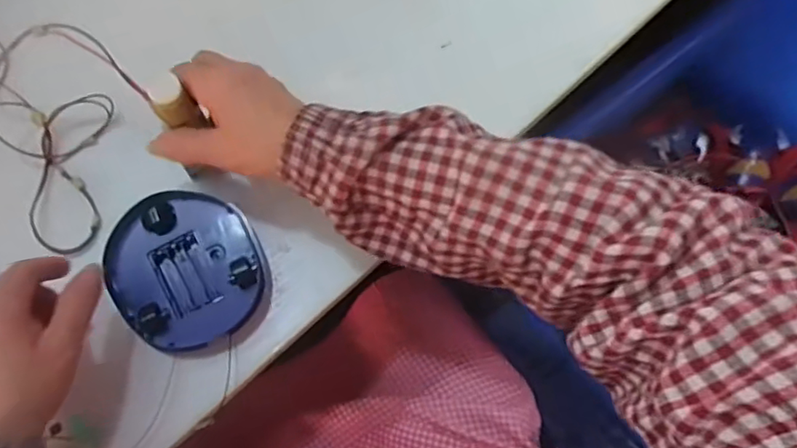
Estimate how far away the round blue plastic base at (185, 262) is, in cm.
41.7
